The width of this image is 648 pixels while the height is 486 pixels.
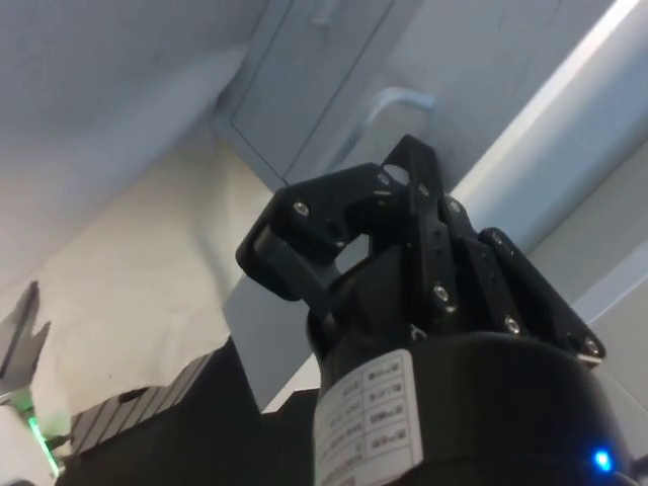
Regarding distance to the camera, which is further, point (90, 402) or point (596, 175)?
point (90, 402)

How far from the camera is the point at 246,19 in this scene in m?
0.50

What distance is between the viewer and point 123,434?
1.09 meters

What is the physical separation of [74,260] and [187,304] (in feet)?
0.88

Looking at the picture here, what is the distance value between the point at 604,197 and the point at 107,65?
0.34 m

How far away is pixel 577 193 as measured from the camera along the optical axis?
1.301ft

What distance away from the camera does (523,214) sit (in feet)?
1.35

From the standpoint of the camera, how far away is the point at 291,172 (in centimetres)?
52.1

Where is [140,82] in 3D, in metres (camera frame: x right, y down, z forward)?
(-0.140, -0.129, 0.467)

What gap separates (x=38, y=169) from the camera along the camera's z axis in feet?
1.53

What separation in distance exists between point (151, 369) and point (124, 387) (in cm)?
4.7

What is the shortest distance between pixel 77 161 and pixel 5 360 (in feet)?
0.94

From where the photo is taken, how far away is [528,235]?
1.383 feet

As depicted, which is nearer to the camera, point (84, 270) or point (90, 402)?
point (84, 270)

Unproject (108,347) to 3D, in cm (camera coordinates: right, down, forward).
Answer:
(-27.4, 11.8, 78.2)

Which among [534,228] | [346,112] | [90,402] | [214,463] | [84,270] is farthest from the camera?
[214,463]

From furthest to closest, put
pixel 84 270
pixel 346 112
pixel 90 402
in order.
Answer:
pixel 90 402
pixel 84 270
pixel 346 112

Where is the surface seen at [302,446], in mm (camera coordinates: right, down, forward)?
(-46, 374, 1204)

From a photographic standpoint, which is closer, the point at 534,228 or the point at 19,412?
the point at 534,228

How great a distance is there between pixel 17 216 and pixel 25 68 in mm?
135

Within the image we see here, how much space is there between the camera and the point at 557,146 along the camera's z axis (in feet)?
1.27

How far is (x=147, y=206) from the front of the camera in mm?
599

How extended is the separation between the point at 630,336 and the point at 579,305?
0.89m
